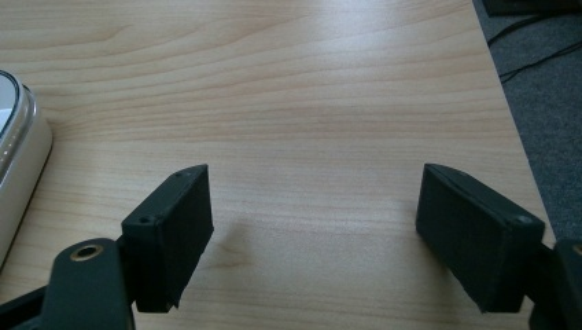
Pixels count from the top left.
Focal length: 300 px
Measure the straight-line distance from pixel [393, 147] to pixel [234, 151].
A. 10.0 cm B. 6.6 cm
B
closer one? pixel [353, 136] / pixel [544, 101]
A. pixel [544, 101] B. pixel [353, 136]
B
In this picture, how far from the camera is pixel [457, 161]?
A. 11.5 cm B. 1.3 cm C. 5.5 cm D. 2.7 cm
A
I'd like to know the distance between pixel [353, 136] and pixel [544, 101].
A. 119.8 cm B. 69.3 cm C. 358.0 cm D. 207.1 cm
A
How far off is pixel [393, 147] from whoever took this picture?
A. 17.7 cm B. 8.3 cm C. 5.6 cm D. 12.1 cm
D
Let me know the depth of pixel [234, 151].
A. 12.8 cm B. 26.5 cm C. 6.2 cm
A
